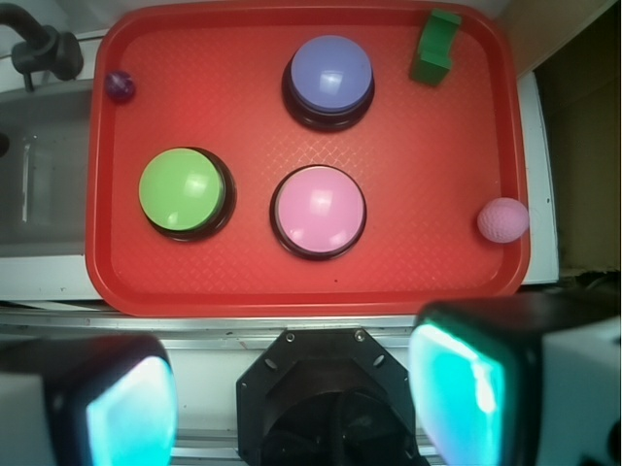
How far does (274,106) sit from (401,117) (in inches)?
4.78

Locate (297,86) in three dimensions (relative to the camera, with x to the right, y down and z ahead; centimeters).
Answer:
(0.2, -12.8, 26.9)

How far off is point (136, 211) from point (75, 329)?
0.415 ft

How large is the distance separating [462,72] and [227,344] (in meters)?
0.345

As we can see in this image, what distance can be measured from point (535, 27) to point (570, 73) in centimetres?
6.5

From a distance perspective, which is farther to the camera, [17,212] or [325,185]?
[17,212]

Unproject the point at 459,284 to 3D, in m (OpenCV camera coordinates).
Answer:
(0.152, 0.044, 0.292)

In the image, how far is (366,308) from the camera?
28.0 centimetres

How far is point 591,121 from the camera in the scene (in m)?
0.266

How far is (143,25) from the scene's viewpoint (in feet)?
0.991

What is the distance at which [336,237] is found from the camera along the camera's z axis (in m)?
0.261

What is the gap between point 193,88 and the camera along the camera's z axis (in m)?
0.302

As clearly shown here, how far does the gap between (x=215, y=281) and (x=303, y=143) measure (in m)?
0.151

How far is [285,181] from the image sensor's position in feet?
0.882

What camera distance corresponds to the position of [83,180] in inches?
12.45

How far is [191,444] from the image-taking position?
0.277 meters

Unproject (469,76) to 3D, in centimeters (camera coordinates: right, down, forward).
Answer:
(17.4, -16.1, 30.5)

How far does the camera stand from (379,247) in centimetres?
29.3

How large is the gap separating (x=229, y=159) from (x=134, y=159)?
0.299 ft
